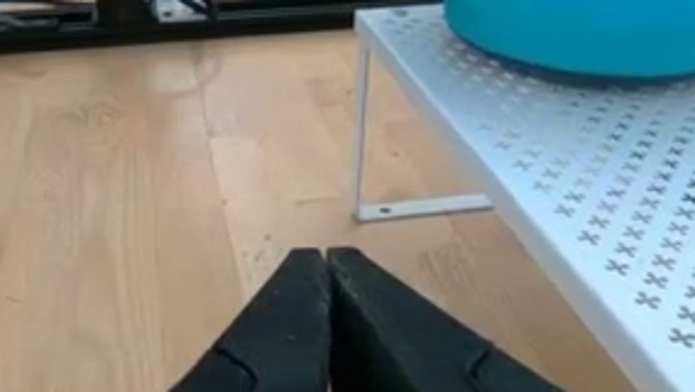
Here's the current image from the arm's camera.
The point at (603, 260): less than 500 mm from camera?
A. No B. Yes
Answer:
B
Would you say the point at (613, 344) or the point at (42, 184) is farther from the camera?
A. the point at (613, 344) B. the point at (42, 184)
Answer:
B
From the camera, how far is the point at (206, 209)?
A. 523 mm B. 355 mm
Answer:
A
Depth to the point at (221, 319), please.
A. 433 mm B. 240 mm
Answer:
A
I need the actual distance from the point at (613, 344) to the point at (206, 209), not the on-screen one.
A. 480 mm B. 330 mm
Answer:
B
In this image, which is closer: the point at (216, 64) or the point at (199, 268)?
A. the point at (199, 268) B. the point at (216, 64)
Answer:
A
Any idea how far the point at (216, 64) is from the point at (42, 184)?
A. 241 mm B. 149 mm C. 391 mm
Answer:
A
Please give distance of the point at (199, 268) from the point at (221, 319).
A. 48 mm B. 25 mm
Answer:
A
